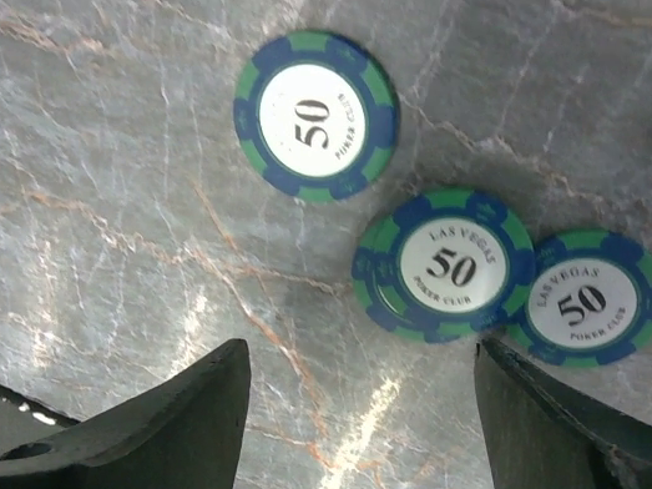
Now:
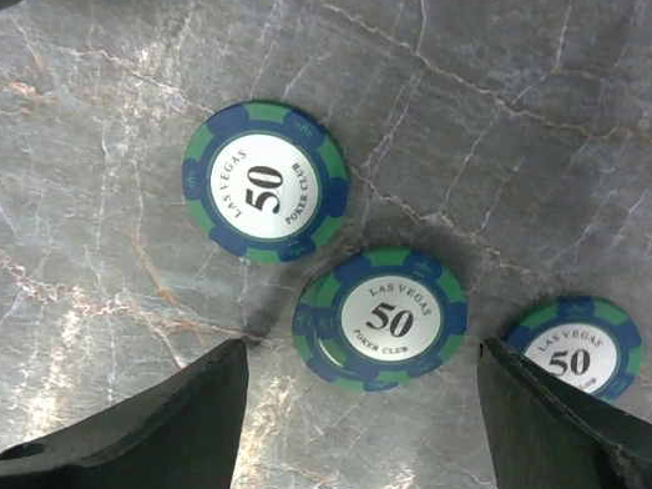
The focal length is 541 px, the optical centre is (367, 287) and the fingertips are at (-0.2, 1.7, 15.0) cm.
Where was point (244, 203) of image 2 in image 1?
[294, 140]
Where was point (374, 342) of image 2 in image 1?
[435, 291]
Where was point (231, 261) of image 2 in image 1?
[286, 203]
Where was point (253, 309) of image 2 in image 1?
[312, 253]
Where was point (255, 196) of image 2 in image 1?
[303, 131]
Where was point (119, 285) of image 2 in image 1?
[186, 233]
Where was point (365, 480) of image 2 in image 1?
[435, 437]
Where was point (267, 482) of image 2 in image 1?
[337, 435]
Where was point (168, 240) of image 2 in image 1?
[227, 184]
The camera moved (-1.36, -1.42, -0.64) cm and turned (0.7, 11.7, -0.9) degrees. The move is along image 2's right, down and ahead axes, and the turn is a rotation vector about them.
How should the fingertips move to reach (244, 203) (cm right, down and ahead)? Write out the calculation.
Match in image 1: (294, 140)
Lens distortion: small
With the camera's turn undone = (294, 140) rotated by (-0.7, -11.7, 0.9) degrees = (180, 138)
Parallax in y = 138 − 203 = -65 px
Pixels from centre = 138 − 287 = -149 px
Depth = (focal length × move down − pixels from centre × move ahead) ÷ parallax = (541 × (-1.42) − (-149) × (-0.64)) ÷ (-65) = (-768.22 − 95.36) ÷ (-65) = -863.58 ÷ (-65) = 13.3 cm
Right of the camera = (x − centre x) × depth ÷ focal length = (244 − 367) × 13.3 ÷ 541 = -3.0 cm
Down from the camera = (y − centre y) × depth ÷ focal length = (203 − 287) × 13.3 ÷ 541 = -2.1 cm
From the fingertips = (right, down, depth) − fingertips = (-3.0, -2.1, 13.3) − (-0.2, 1.7, 15.0) = (-2.8, -3.8, -1.7) cm
Between the fingers? no
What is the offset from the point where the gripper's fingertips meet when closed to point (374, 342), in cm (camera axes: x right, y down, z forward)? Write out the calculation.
Match in image 1: (435, 291)
Lens distortion: small
With the camera's turn undone = (435, 291) rotated by (-0.7, -11.7, 0.9) degrees = (324, 298)
Parallax in x = 324 − 374 = -50 px
Pixels from centre = 324 − 367 = -43 px
Depth = (focal length × move right − pixels from centre × move ahead) ÷ parallax = (541 × (-1.36) − (-43) × (-0.64)) ÷ (-50) = (-735.76 − 27.52) ÷ (-50) = -763.28 ÷ (-50) = 15.3 cm
Right of the camera = (x − centre x) × depth ÷ focal length = (374 − 367) × 15.3 ÷ 541 = 0.2 cm
Down from the camera = (y − centre y) × depth ÷ focal length = (342 − 287) × 15.3 ÷ 541 = 1.6 cm
From the fingertips = (right, down, depth) − fingertips = (0.2, 1.6, 15.3) − (-0.2, 1.7, 15.0) = (0.4, -0.1, 0.3) cm
Between the fingers? yes
